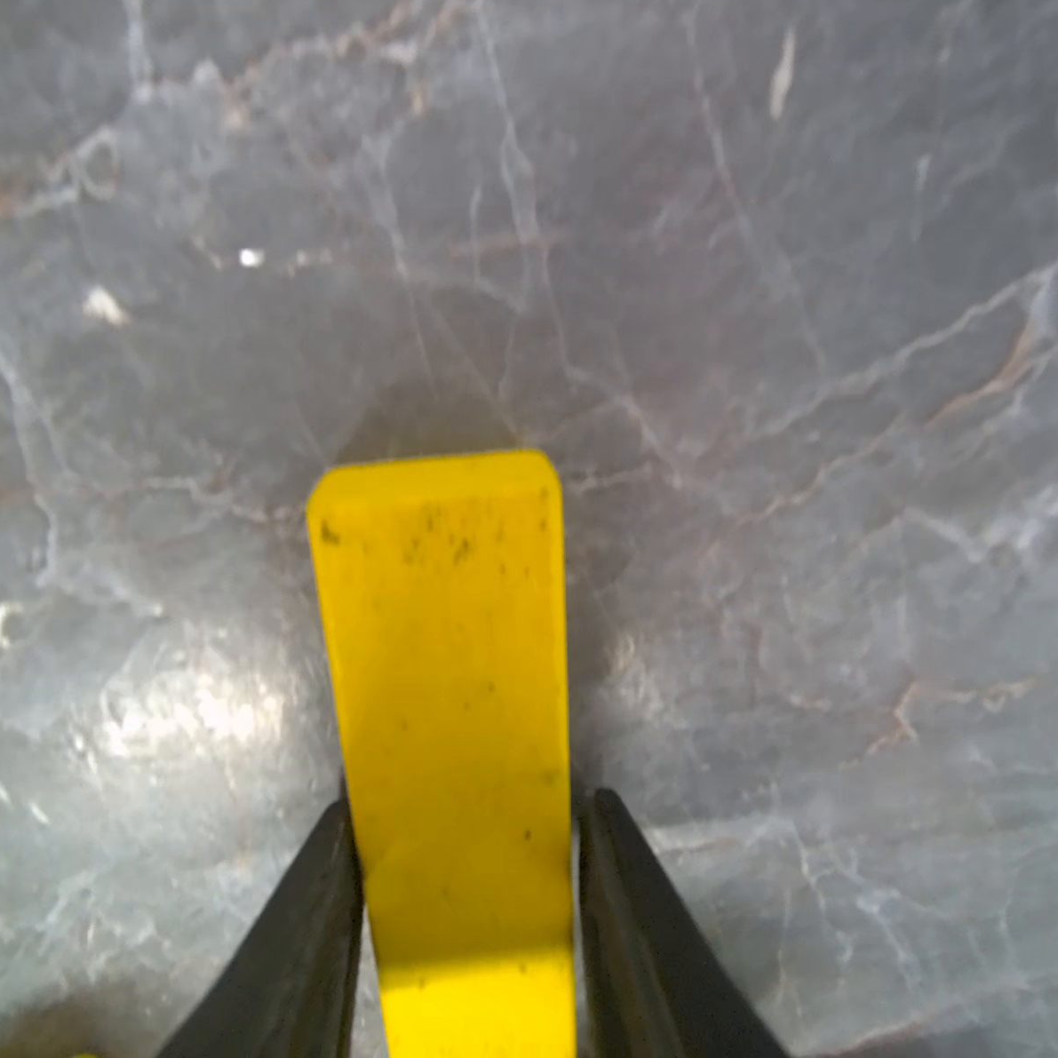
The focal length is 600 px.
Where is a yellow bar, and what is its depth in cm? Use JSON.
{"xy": [435, 537], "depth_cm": 7.0}
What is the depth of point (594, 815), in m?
0.091
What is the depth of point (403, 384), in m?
0.079
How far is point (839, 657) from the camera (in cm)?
9.3
